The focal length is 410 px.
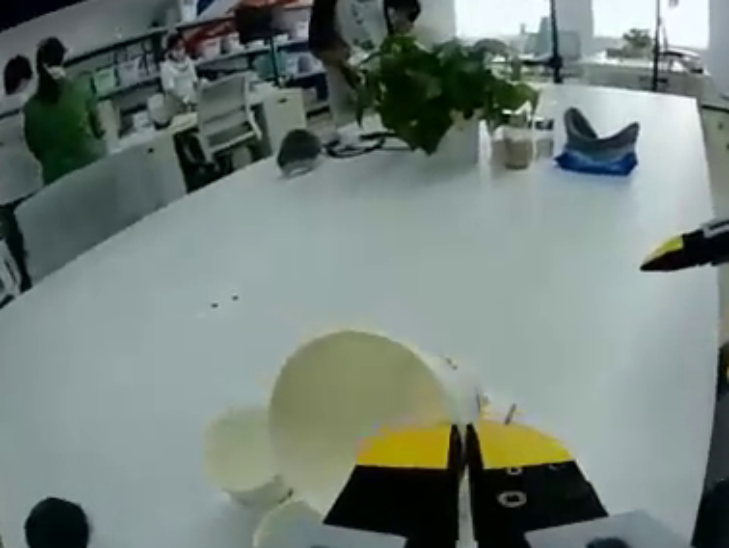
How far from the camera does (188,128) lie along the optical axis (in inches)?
106.09

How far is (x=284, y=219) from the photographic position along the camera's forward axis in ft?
2.63

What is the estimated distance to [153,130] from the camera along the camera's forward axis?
2995 millimetres

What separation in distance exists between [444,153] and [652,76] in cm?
264.8

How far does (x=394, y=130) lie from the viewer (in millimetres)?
871

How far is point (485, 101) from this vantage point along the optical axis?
2.528 ft

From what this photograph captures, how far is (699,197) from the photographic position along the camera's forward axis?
0.56m

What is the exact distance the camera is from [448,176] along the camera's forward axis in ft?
2.74

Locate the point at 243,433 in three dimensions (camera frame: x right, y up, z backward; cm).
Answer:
(-9.4, -11.8, -28.1)

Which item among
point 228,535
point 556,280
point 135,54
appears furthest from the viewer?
point 135,54

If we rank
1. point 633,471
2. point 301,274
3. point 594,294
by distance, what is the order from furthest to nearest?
point 301,274 → point 594,294 → point 633,471

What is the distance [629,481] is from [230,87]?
3173 millimetres

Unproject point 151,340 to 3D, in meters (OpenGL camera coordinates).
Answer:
(-0.319, -0.102, -0.542)

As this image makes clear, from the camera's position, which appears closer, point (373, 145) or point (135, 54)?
point (373, 145)

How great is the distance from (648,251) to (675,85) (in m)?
3.02

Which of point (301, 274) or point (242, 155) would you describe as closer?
point (301, 274)

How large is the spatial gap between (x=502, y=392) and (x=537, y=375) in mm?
41

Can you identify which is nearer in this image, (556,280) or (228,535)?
(228,535)

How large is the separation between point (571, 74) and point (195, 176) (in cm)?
325.6

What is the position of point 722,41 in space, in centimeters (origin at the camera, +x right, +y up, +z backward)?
(403.6, 269.5, -280.0)

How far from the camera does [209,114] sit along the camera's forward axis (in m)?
2.69

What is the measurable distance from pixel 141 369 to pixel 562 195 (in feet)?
2.44

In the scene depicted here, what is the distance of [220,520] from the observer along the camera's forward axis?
0.30m
